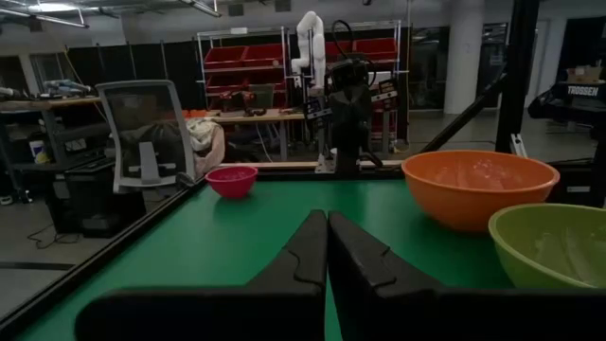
I'm wondering whether the red bowl at (230, 180) is less wide than 200 millimetres.
(A) Yes
(B) No

(A)

How far does the red bowl at (230, 180) lie from the point of view of this shot?
(A) 656 millimetres
(B) 1276 millimetres

(A)

